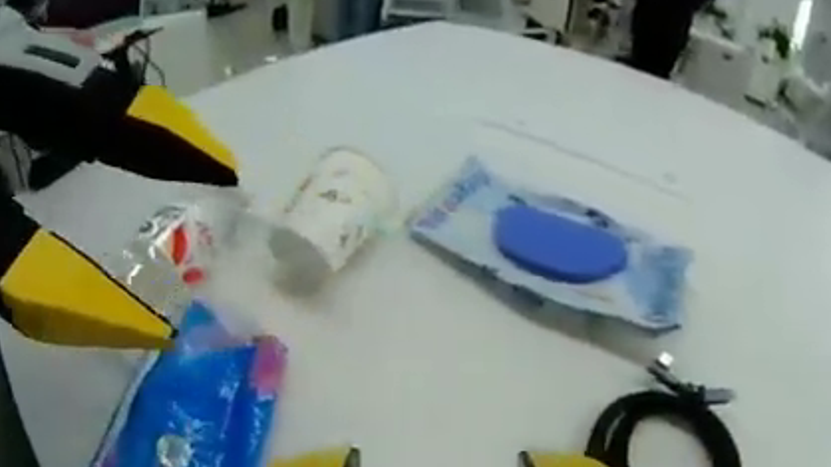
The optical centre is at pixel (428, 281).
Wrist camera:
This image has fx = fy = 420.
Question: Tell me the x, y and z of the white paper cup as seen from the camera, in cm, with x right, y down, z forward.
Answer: (-6.0, -4.4, 27.0)

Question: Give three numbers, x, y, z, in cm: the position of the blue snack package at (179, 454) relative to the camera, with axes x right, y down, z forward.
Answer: (-12.8, 9.3, 16.9)

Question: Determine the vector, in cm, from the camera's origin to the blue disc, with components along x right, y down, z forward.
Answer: (9.3, -1.6, 30.4)

